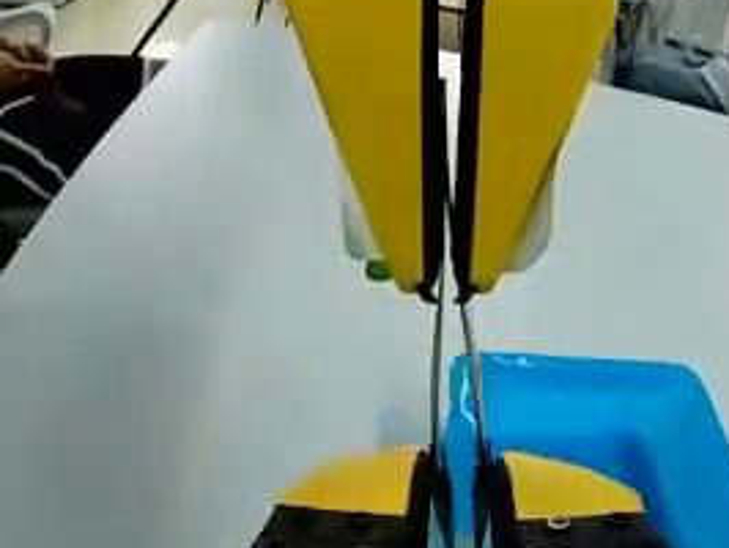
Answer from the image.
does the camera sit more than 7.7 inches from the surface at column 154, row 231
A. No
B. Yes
B. Yes
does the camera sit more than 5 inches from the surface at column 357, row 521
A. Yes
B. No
B. No
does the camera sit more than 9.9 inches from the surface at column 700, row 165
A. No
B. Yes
B. Yes
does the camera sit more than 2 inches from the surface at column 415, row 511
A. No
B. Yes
B. Yes
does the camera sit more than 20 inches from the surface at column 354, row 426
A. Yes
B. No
B. No
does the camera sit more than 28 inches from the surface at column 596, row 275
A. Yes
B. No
B. No
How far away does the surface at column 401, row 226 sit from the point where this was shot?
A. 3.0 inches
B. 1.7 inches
A. 3.0 inches
